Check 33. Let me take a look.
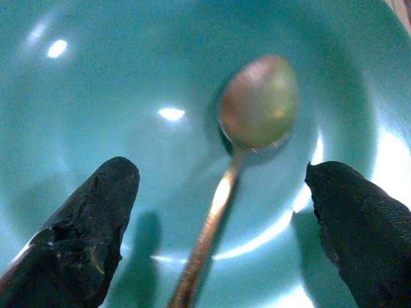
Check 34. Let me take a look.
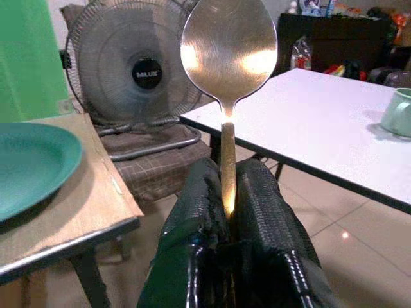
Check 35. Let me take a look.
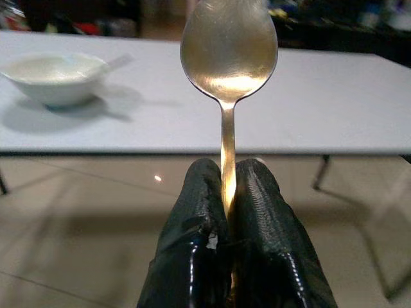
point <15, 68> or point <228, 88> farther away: point <15, 68>
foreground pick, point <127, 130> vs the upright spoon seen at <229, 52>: the upright spoon seen at <229, 52>
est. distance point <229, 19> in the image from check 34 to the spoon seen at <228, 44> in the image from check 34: 1.2 centimetres
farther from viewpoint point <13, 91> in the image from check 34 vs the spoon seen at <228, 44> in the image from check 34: point <13, 91> in the image from check 34
